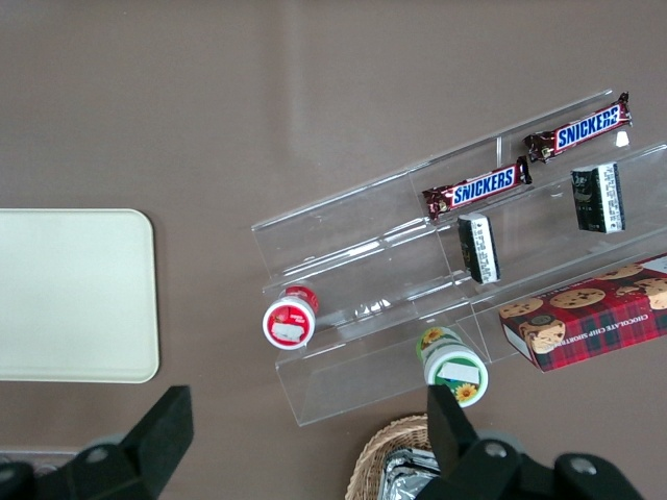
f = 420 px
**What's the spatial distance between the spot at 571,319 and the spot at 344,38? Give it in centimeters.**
43.1 cm or so.

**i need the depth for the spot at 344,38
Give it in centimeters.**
54.6 cm, roughly.

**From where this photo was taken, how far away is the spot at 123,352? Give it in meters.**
I'd estimate 0.612 m.

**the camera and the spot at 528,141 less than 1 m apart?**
yes

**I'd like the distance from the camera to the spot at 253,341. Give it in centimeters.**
It's roughly 60.1 cm from the lens.

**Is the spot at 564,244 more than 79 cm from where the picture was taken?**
no

